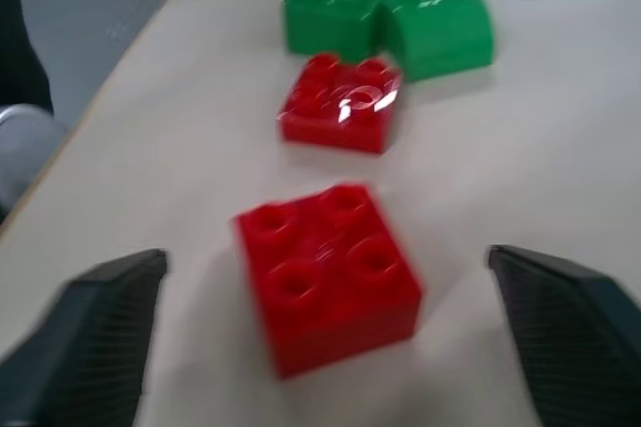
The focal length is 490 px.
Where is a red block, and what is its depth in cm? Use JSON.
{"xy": [329, 272], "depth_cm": 9.7}
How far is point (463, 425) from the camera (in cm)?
9.2
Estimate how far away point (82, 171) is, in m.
0.145
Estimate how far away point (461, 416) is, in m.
0.093
